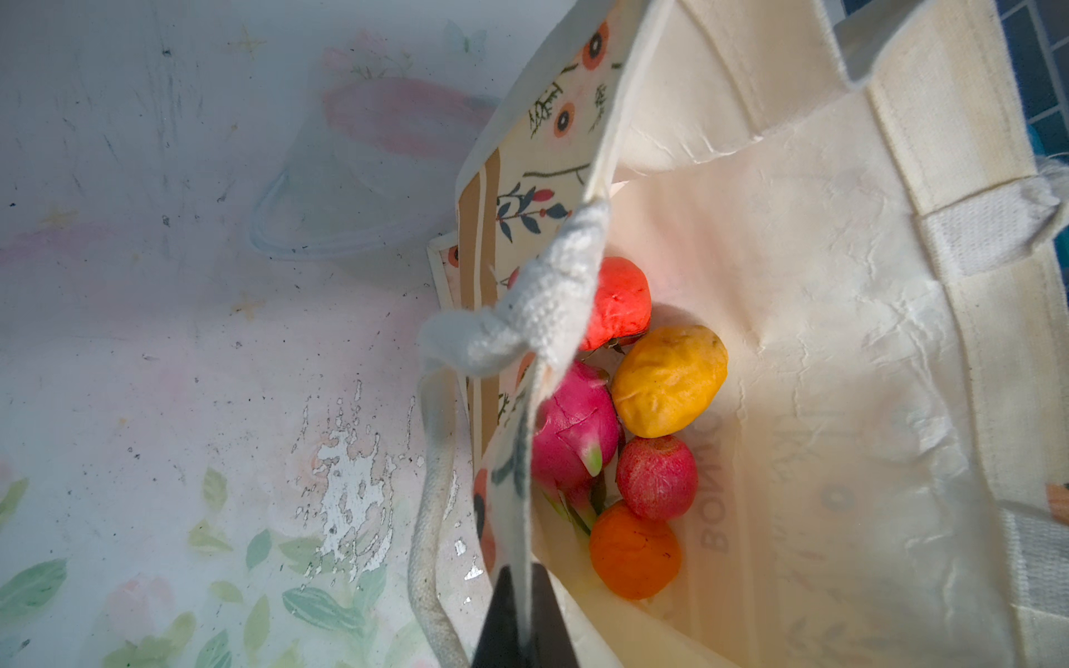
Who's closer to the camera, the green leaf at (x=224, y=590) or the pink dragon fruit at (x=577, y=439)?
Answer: The pink dragon fruit.
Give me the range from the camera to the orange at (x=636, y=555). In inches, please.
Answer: Approximately 9.6 in.
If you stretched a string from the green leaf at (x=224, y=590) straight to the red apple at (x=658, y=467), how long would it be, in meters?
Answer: Approximately 0.325 m.
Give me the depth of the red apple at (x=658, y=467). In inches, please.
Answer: Approximately 9.7 in.
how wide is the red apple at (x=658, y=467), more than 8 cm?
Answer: No.
